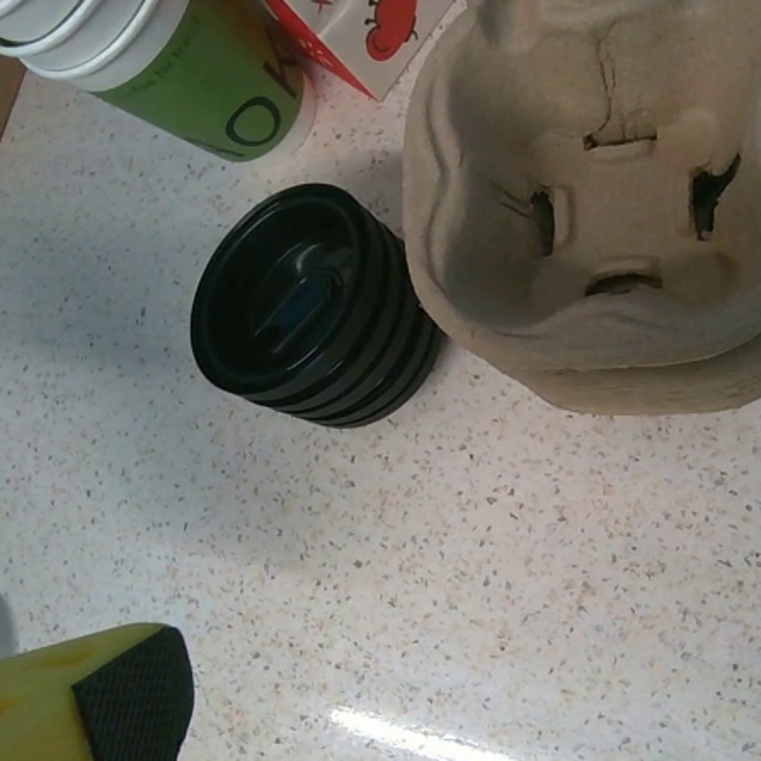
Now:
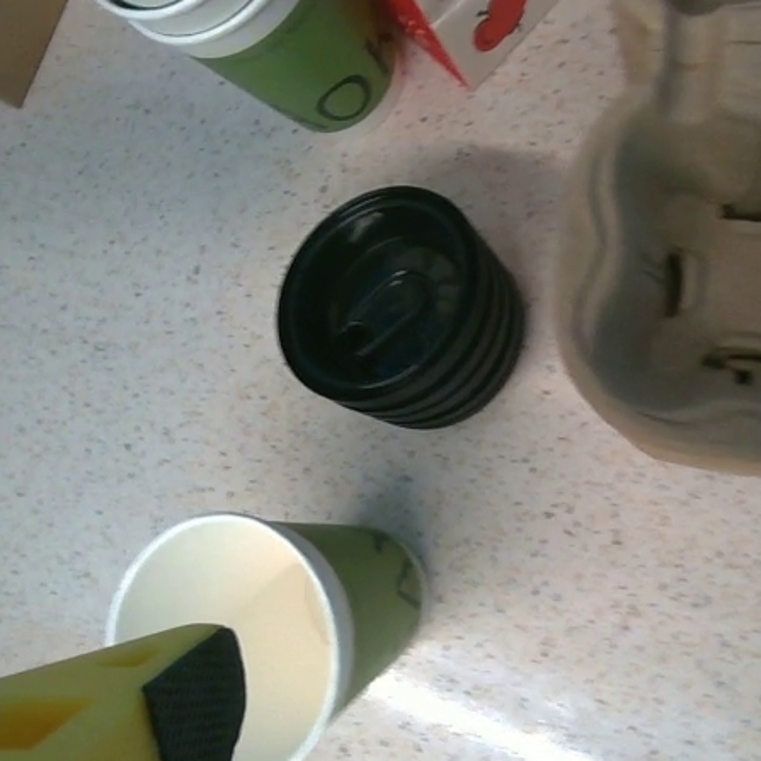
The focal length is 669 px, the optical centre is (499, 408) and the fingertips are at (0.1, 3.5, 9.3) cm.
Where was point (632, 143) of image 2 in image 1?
[465, 77]
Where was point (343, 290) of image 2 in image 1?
[260, 296]
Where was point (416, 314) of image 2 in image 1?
[324, 303]
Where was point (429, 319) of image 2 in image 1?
[336, 305]
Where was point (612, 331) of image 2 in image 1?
[463, 259]
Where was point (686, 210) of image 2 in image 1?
[549, 147]
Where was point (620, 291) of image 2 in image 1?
[467, 217]
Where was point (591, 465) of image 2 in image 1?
[527, 443]
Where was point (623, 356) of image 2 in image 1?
[484, 287]
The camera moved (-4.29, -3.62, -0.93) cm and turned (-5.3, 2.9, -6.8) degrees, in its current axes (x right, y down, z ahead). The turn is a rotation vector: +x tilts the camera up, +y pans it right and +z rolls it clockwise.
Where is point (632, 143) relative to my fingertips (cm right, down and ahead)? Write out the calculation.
Match in image 1: (465, 77)
Lens distortion: small
Corrected for the turn = (465, 77) rotated by (5.3, -2.9, 6.8) degrees = (474, -9)
Disparity in x = 474 - 632 = -158 px
Pixels from centre = 474 - 499 = -25 px
Depth = (focal length * move right - pixels from centre * move ahead) / disparity = (669 * (-4.29) - (-25) * (-0.93)) / (-158) = (-2870.01 - 23.25) / (-158) = -2893.26 / (-158) = 18.3 cm
Right of the camera = (x - centre x) * depth / focal length = (632 - 499) * 18.3 / 669 = 3.6 cm
Down from the camera = (y - centre y) * depth / focal length = (143 - 408) * 18.3 / 669 = -7.2 cm
Offset = (right, down, depth) - fingertips = (3.6, -7.2, 18.3) - (0.1, 3.5, 9.3) = (3.5, -10.7, 9.0) cm
Between the fingers? no
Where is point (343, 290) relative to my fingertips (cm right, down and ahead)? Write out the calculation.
Match in image 1: (260, 296)
Lens distortion: small
Corrected for the turn = (260, 296) rotated by (5.3, -2.9, 6.8) degrees = (235, 197)
Disparity in x = 235 - 343 = -108 px
Pixels from centre = 235 - 499 = -264 px
Depth = (focal length * move right - pixels from centre * move ahead) / disparity = (669 * (-4.29) - (-264) * (-0.93)) / (-108) = (-2870.01 - 245.52) / (-108) = -3115.53 / (-108) = 28.8 cm
Right of the camera = (x - centre x) * depth / focal length = (343 - 499) * 28.8 / 669 = -6.7 cm
Down from the camera = (y - centre y) * depth / focal length = (290 - 408) * 28.8 / 669 = -5.1 cm
Offset = (right, down, depth) - fingertips = (-6.7, -5.1, 28.8) - (0.1, 3.5, 9.3) = (-6.8, -8.6, 19.5) cm
Between the fingers? no
